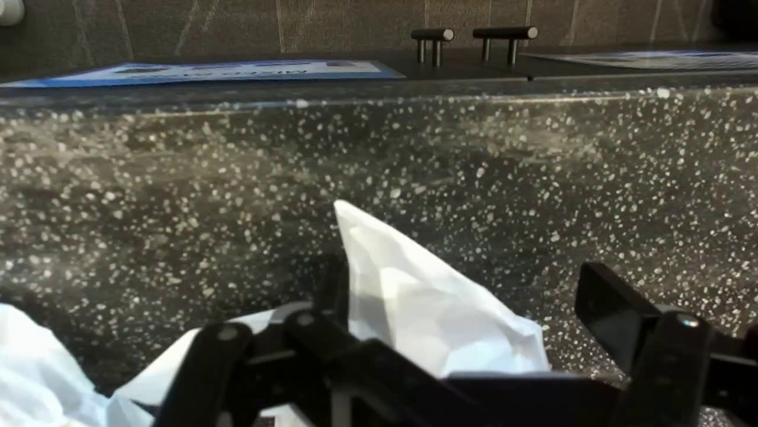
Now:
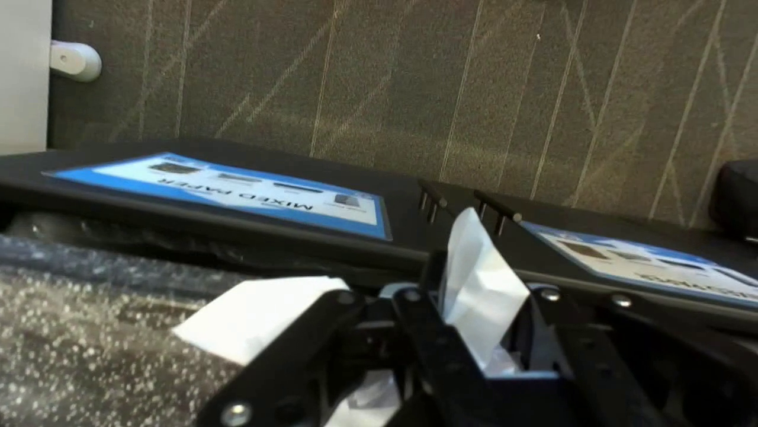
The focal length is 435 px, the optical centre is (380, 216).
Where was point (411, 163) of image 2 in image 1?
[391, 37]
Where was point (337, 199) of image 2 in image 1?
[329, 64]
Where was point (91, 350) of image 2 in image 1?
[110, 194]
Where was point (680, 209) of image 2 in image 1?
[682, 23]
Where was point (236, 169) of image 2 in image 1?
[208, 64]
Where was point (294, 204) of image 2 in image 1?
[285, 71]
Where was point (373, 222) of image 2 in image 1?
[376, 70]
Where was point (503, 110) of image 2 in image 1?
out of view
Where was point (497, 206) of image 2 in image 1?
[504, 34]
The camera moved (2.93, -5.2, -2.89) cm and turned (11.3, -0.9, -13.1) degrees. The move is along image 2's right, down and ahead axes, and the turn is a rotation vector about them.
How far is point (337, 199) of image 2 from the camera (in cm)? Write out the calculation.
In image 1: (329, 64)
Lens distortion: small
Without the rotation = (329, 64) rotated by (-11.3, 0.9, 13.1) degrees = (363, 148)
Disparity in y = 148 − 199 = -51 px
Pixels from centre = 148 − 216 = -68 px
Depth = (focal length × move down − pixels from centre × move ahead) ÷ disparity = (435 × (-5.2) − (-68) × (-2.89)) ÷ (-51) = (-2262 − 196.52) ÷ (-51) = -2458.52 ÷ (-51) = 48.2 cm
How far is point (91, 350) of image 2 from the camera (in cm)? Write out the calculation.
In image 1: (110, 194)
Lens distortion: small
Without the rotation = (110, 194) rotated by (-11.3, 0.9, 13.1) degrees = (123, 220)
Disparity in y = 220 − 350 = -130 px
Pixels from centre = 220 − 216 = 4 px
Depth = (focal length × move down − pixels from centre × move ahead) ÷ disparity = (435 × (-5.2) − 4 × (-2.89)) ÷ (-130) = (-2262 − (-11.56)) ÷ (-130) = -2250.44 ÷ (-130) = 17.3 cm
